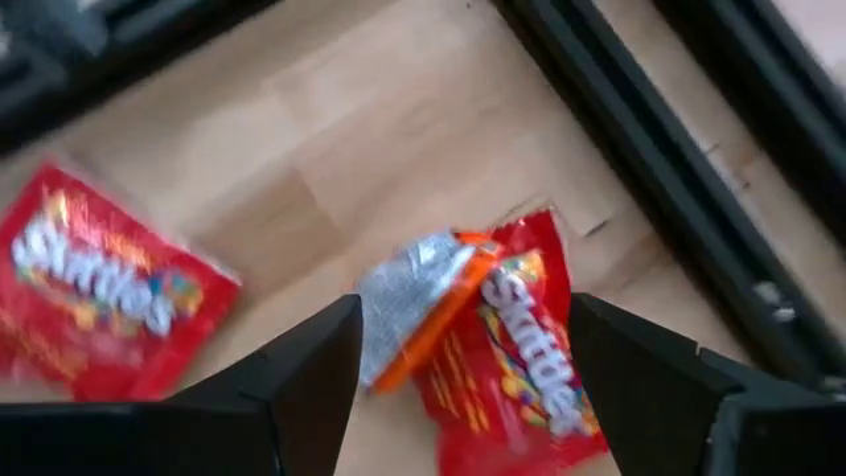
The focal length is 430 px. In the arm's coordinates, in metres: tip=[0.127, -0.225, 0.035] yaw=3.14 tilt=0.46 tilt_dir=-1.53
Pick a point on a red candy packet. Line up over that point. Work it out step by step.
Red candy packet: pixel (115, 302)
Spot straight below the gripper: (466, 304)
Offset right in the image ≈ -0.120 m
Offset up in the image ≈ 0.000 m
Image right, in the arm's axes = (cos(yaw), sin(yaw)) = (cos(3.14), sin(3.14)) = (-1.000, 0.002)
Image up, in the arm's axes = (-sin(yaw), cos(yaw)) = (-0.002, -1.000)
Move = offset right × image right + offset up × image up = -0.120 × (-1.000, 0.002) + 0.000 × (-0.002, -1.000) = (0.120, 0.000) m
Goal = tip + move = (0.127, -0.225) + (0.120, 0.000) = (0.247, -0.225) m
Length of the move = √(0.120² + 0.000²) = 0.120 m
Lined up already (within 0.02 m)? 0.120 ≥ 0.02, so no
